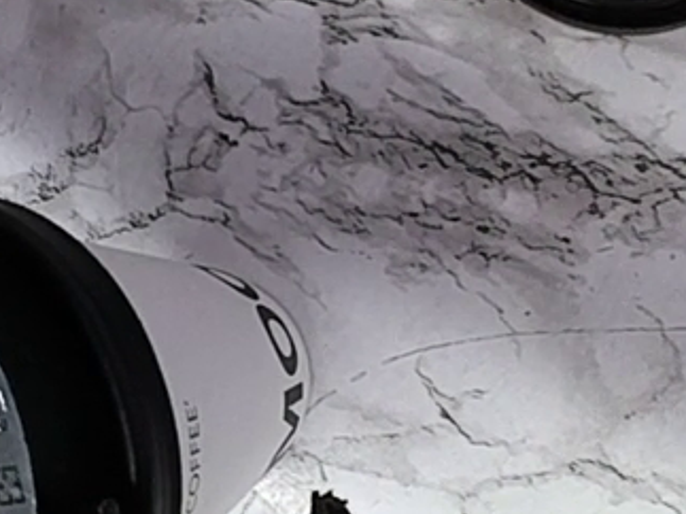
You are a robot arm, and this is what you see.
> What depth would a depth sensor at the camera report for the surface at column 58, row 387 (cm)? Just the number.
9.2
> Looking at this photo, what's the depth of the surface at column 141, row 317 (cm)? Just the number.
11.0
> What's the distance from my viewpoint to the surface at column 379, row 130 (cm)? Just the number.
20.1
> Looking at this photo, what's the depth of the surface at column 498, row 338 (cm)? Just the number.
18.9
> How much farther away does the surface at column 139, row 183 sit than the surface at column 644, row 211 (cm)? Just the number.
4.6
